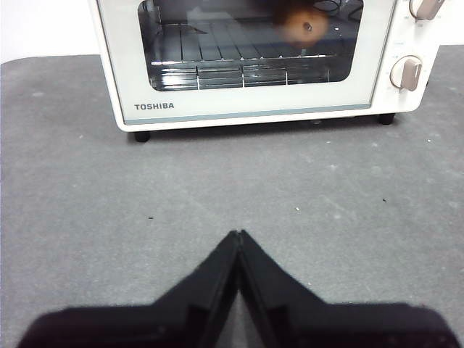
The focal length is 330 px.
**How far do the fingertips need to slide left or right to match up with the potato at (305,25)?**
Right by 6.8 cm

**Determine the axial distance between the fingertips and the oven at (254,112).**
27.7 cm

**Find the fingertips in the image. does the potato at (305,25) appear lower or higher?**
Higher

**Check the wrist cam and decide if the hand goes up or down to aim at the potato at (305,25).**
Up

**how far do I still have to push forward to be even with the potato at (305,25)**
26.4 cm

